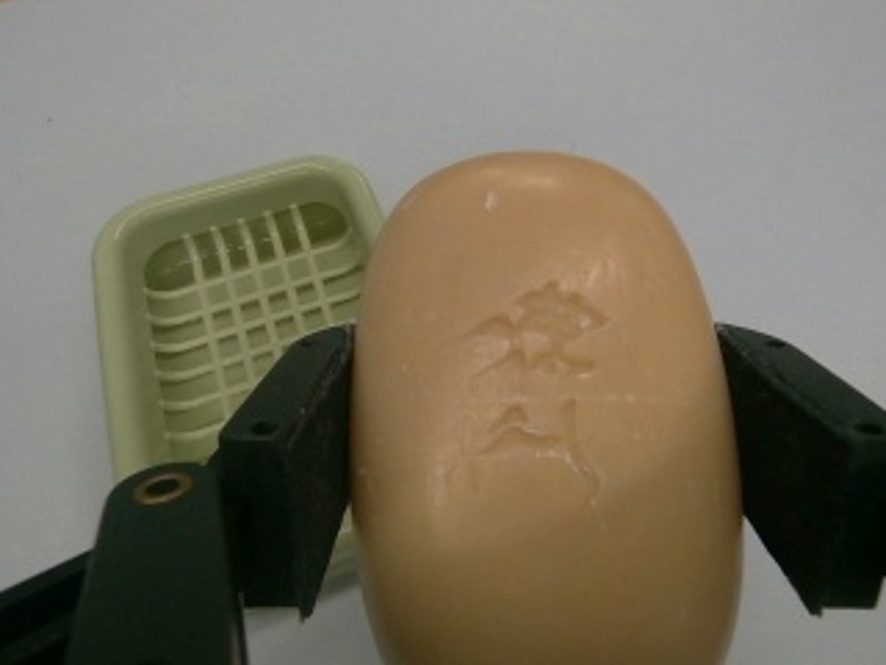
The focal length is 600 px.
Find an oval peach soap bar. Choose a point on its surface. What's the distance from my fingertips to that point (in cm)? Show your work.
Where the fingertips would meet: at (522, 372), depth ~ 11.4 cm
Oval peach soap bar: at (546, 480), depth ~ 7.3 cm
Ahead = object depth - fingertip depth = 7.3 - 11.4 = -4.1 cm
Right of the fingertips ~ 0.0 cm
Down from the fingertips ~ 1.0 cm
Straight-line distance = sqrt(ahead**2 + right**2 + down**2) = sqrt((-4.1)**2 + 0.0**2 + 1.0**2) = 4.2 cm
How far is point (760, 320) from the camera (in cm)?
20.5
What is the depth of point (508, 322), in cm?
8.0
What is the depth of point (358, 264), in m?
0.193
